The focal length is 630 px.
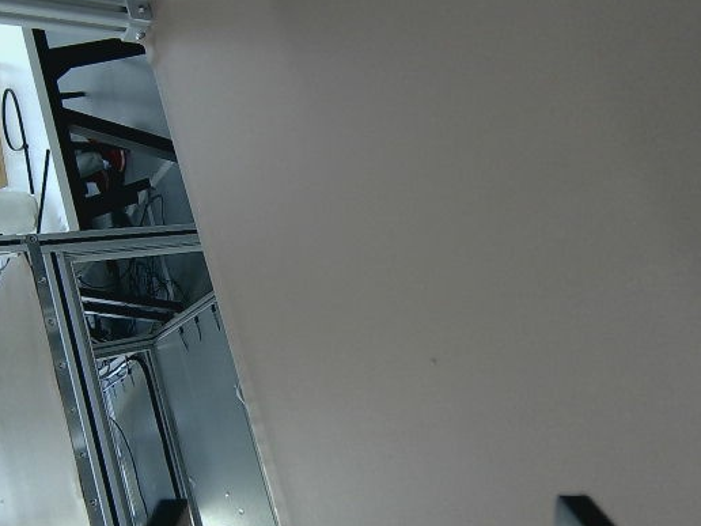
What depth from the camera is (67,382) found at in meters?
1.007

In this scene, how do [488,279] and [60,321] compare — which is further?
[60,321]

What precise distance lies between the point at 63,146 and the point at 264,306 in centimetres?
86.9

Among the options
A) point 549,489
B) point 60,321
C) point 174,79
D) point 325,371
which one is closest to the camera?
point 549,489

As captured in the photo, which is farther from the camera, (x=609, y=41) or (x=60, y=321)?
(x=60, y=321)

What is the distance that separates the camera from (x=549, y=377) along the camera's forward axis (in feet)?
1.142

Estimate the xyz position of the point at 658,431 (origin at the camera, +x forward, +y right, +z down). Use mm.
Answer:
(305, 146, 80)

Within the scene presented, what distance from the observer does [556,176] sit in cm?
34.5

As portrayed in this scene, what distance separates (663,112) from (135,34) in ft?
1.893

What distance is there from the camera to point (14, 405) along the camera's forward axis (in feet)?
3.988

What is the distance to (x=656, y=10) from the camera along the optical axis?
0.305 meters

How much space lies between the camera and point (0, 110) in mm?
1446

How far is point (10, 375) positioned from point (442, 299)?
3.655 feet

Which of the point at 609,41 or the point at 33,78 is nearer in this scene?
the point at 609,41

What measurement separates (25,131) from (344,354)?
114.0 centimetres

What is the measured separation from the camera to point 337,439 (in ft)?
1.594

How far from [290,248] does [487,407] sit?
225 millimetres

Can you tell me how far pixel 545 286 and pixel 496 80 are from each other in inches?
4.82

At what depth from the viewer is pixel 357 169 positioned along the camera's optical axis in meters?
0.466

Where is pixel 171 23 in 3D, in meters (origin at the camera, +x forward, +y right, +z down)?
(0.693, -0.196, -0.262)

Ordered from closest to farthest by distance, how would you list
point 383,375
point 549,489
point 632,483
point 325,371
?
point 632,483 < point 549,489 < point 383,375 < point 325,371

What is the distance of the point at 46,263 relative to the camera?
1.070 metres

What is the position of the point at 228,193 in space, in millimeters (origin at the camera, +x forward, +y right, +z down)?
(607, -117, -67)
